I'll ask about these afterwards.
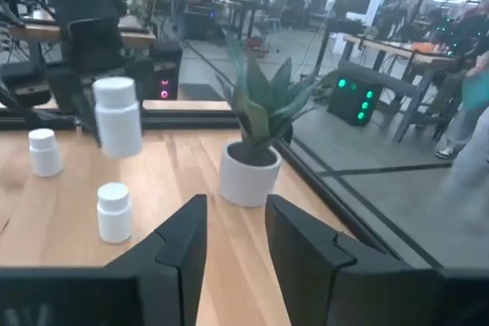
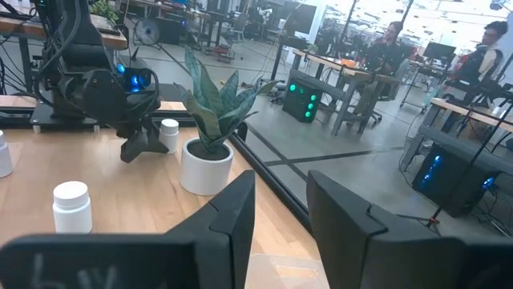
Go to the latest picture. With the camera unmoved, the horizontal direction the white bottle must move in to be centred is right.
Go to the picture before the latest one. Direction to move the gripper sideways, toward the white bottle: left.
